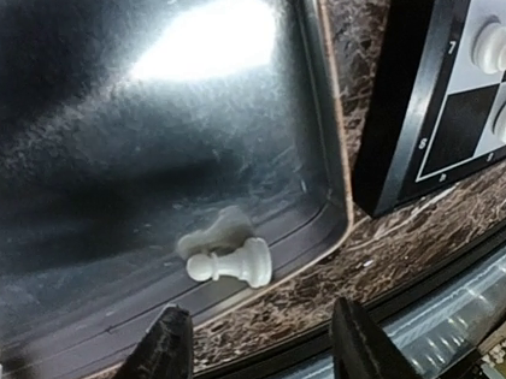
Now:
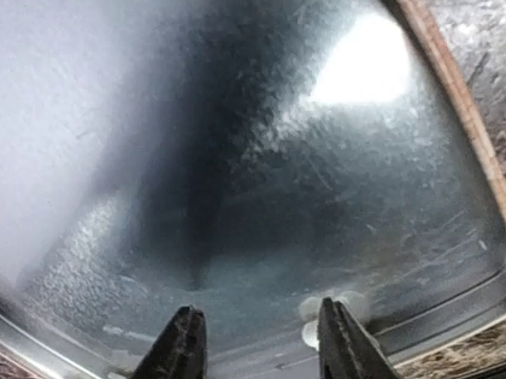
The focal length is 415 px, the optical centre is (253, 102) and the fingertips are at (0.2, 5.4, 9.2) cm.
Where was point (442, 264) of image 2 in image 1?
[270, 202]
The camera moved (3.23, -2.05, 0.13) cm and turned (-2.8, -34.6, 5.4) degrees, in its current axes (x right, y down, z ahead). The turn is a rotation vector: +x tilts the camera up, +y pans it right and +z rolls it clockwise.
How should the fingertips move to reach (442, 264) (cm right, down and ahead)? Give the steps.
Match in image 1: (270, 202)
Lens distortion: too large to triangulate
Depth by eye ~ 9.8 cm
Right of the camera ~ 5.1 cm
Down from the camera ~ 4.4 cm
From the fingertips = (right, down, depth) - fingertips = (5.1, 4.4, 9.8) - (0.2, 5.4, 9.2) = (4.9, -1.0, 0.6) cm
Is that point where the fingertips would close? maybe
